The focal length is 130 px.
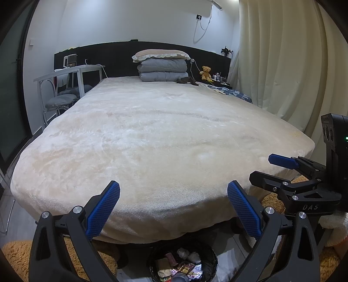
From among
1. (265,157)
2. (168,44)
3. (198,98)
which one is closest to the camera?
(265,157)

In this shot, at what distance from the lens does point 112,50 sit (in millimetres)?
1419

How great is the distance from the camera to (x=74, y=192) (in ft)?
0.565

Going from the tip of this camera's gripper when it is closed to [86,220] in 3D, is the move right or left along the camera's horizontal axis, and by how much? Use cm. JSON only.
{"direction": "left", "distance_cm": 5.6}

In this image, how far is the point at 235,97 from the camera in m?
1.214

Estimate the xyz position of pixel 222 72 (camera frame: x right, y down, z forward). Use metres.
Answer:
(0.864, -1.329, 2.085)

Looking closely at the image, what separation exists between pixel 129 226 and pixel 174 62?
167.2 cm

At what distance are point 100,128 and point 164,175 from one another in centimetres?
25.4

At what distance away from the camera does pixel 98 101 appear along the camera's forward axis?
1.802 ft

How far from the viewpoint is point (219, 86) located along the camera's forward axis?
1.912 metres

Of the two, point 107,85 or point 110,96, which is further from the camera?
point 107,85

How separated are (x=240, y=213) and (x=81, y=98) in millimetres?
957

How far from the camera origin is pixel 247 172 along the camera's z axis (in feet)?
0.957

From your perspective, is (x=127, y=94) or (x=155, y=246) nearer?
(x=155, y=246)

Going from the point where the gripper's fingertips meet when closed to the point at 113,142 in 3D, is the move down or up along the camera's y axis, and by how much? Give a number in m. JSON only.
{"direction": "up", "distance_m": 0.040}

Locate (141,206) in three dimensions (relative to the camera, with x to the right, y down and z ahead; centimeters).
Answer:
(-5.4, 10.0, 19.8)

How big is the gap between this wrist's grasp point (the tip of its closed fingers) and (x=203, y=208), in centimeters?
15.4

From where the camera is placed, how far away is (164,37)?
62.02 inches

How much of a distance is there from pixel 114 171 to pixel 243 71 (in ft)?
7.066

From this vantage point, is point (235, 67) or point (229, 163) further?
point (235, 67)

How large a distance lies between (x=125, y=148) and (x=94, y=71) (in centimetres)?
192.2

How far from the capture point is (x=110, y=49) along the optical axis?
140.2 cm

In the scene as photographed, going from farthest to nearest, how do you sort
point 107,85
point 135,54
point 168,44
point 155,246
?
1. point 168,44
2. point 135,54
3. point 107,85
4. point 155,246

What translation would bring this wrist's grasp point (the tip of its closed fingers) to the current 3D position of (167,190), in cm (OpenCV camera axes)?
(-1.3, 4.6, 9.5)

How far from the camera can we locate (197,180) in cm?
25.4

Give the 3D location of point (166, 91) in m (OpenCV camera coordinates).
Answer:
(-0.053, -0.368, 0.873)

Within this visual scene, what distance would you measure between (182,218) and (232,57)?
2.687m
